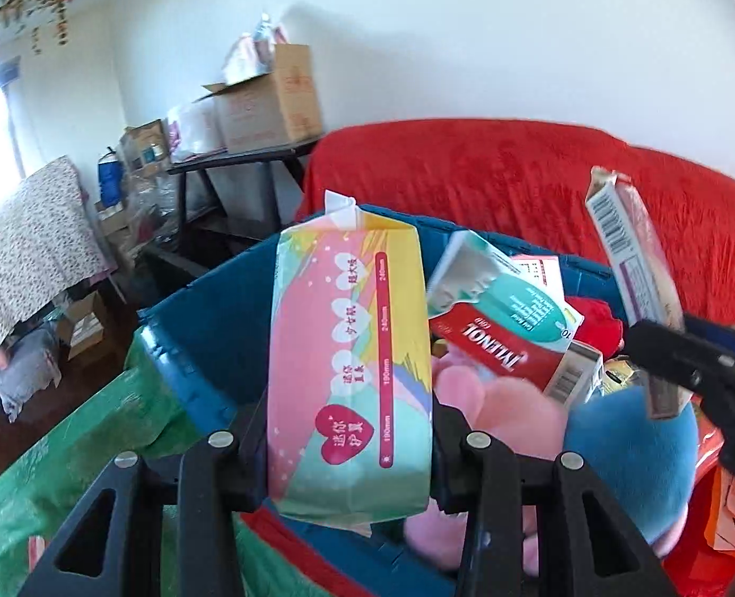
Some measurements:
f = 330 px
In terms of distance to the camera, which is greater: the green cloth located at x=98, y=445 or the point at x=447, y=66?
point at x=447, y=66

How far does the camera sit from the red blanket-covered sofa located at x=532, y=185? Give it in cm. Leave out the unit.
47.7

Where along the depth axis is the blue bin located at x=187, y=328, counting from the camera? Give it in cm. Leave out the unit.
43.5

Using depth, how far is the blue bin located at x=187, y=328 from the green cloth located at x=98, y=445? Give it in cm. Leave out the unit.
40.4

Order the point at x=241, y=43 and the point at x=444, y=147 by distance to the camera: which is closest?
point at x=444, y=147

